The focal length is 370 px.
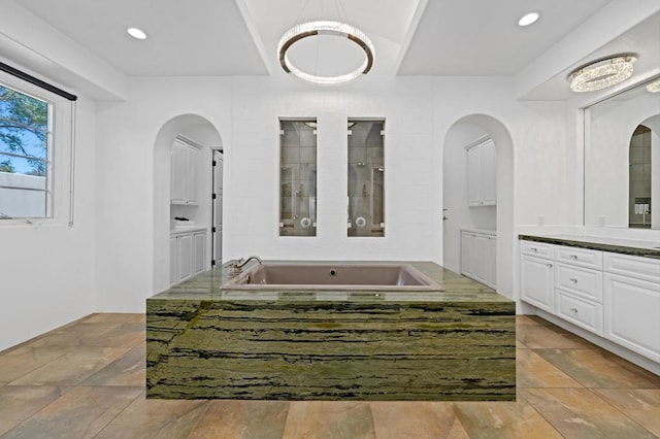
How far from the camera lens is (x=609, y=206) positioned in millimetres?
3412

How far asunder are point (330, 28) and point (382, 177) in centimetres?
195

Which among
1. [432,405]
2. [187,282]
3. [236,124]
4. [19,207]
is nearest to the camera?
[432,405]

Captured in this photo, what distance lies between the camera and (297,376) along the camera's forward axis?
206 cm

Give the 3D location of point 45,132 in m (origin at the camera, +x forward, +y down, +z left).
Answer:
(3.35, -0.78, 2.54)

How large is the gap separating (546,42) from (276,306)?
3096 mm

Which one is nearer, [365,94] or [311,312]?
[311,312]

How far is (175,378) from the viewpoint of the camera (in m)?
2.07

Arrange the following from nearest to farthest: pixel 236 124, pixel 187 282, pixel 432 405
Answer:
pixel 432 405 → pixel 187 282 → pixel 236 124

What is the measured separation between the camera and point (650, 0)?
226 cm

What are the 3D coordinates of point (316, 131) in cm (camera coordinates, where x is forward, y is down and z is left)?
(396, -93, 15)

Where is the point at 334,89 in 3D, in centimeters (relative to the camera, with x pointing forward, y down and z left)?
(394, -137, -5)

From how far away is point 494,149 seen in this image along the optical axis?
15.9ft

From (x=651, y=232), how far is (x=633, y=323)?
941 mm

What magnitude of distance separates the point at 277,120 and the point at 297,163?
0.49m

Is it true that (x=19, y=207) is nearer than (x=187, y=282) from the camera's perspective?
No

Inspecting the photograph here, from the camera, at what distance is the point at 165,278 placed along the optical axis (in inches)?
163

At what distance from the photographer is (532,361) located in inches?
105

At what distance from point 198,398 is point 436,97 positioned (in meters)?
3.45

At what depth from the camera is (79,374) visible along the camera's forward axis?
2.42 metres

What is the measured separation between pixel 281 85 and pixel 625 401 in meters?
3.73

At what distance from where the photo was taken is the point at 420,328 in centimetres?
204

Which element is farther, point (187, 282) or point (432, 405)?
point (187, 282)
